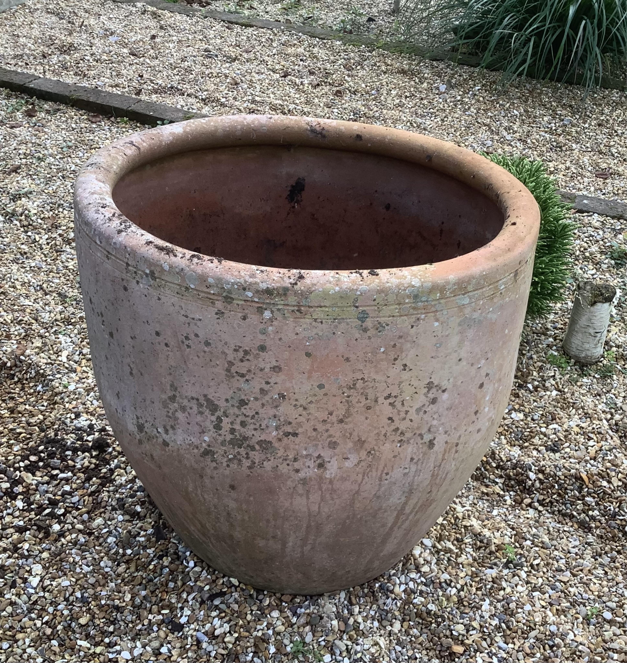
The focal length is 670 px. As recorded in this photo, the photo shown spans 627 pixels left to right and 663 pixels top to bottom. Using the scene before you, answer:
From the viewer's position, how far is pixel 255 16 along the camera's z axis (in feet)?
21.9

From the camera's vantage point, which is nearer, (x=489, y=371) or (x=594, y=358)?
(x=489, y=371)

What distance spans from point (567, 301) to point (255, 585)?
7.09ft

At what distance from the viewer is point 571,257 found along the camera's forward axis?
3.52 meters

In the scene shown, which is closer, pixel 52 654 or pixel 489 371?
pixel 489 371

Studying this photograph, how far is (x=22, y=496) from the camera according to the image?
2086mm

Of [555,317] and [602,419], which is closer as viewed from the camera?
[602,419]

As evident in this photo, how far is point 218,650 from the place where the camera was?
5.63 feet

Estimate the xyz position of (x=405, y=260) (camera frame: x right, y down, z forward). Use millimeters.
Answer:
(281, -216, 2051)

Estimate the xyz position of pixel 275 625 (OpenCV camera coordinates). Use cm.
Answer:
(-10, 78, 177)

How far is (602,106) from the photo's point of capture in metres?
5.19

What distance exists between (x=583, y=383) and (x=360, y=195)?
138 centimetres

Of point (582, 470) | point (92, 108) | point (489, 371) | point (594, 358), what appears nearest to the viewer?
point (489, 371)

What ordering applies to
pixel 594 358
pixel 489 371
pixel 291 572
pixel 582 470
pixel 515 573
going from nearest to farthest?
pixel 489 371 < pixel 291 572 < pixel 515 573 < pixel 582 470 < pixel 594 358

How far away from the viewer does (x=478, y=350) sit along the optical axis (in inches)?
52.1

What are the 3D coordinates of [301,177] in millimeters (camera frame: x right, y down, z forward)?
(-35, -467, 2031)

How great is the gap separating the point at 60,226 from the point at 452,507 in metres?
2.44

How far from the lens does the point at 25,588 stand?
183 centimetres

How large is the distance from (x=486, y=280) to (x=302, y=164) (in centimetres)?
92

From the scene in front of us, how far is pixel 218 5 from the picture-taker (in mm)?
6961

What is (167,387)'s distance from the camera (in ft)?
4.36

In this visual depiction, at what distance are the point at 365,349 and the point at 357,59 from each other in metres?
5.22

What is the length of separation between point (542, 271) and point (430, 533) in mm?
1257
